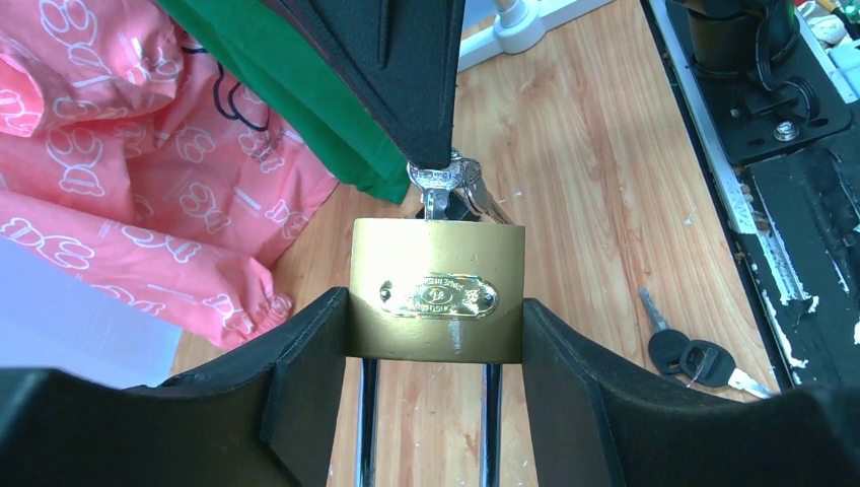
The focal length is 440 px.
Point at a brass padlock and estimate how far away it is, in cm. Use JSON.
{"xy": [437, 273], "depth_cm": 13.7}
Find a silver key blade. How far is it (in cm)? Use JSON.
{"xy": [658, 322], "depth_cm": 29.7}
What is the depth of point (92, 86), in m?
0.377
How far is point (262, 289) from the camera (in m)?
0.492
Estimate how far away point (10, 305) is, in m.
0.527
